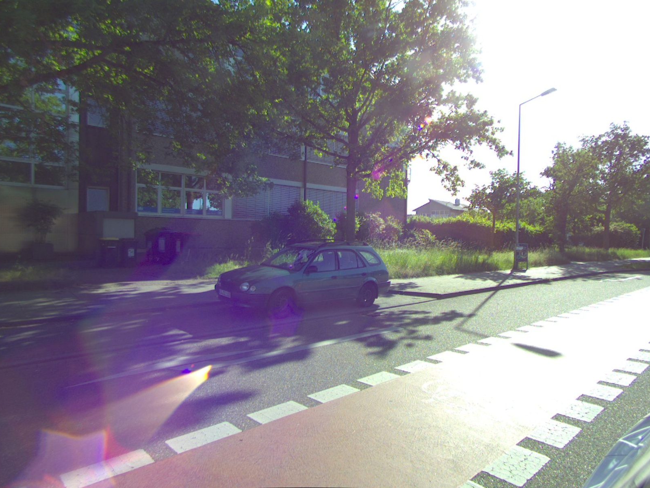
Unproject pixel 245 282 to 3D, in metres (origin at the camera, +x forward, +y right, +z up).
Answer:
(7.57, -1.50, -0.69)

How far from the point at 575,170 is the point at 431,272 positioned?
22.7m

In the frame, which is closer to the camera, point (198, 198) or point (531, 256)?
point (531, 256)

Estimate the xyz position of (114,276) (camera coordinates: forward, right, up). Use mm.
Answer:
(11485, -6119, -906)

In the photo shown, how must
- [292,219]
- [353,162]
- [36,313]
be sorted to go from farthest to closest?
[292,219] > [353,162] > [36,313]

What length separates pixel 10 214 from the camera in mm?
15165

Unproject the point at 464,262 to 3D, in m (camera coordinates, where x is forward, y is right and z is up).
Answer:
(18.10, 6.15, -0.79)

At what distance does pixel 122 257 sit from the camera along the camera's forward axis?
14720 mm

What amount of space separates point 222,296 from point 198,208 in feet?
45.3

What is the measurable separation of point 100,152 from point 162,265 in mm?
7330

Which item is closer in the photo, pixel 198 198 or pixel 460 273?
pixel 460 273

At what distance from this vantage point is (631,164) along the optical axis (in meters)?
40.7

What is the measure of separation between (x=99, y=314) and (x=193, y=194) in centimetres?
1914

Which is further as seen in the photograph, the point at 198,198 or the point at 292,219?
the point at 198,198

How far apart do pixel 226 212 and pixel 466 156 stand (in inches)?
488

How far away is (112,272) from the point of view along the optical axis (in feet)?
40.1

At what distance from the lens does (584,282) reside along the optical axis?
1580 cm

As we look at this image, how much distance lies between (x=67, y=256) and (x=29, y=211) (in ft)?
9.45

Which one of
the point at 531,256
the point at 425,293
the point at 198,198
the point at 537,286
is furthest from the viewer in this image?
the point at 198,198

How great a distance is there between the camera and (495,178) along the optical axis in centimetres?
2542

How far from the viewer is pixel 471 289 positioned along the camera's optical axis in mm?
12218

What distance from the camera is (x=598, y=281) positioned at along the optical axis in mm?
16020

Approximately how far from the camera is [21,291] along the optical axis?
27.3 feet
